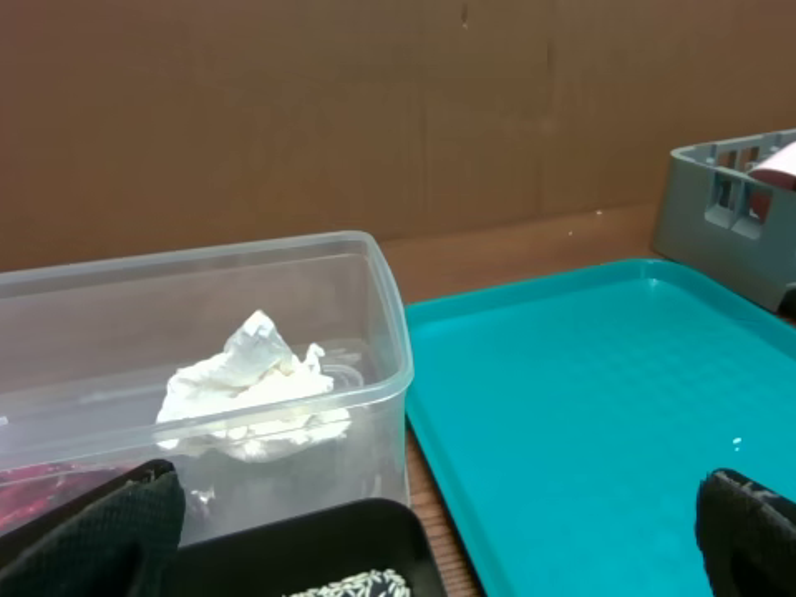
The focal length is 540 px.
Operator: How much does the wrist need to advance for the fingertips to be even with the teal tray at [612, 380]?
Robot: 0.248 meters.
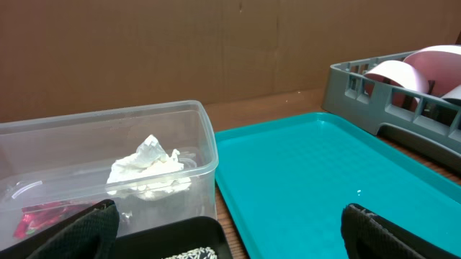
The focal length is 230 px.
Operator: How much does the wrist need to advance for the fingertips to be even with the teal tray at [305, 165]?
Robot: 0.248 meters.
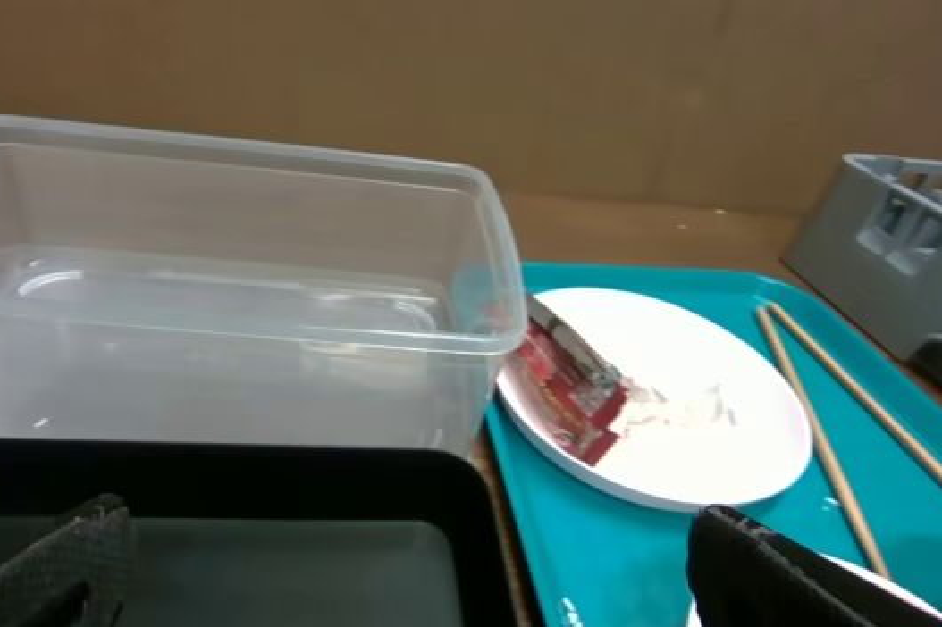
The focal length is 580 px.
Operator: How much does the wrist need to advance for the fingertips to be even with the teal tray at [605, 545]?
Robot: 0.129 meters.
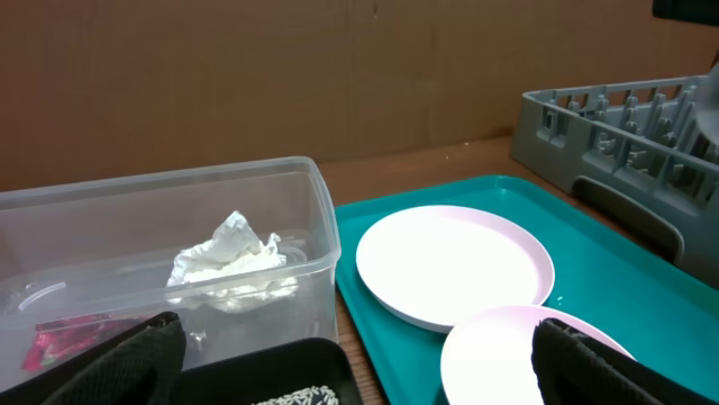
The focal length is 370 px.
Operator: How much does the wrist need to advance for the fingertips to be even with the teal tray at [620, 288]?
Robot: 0.197 meters.
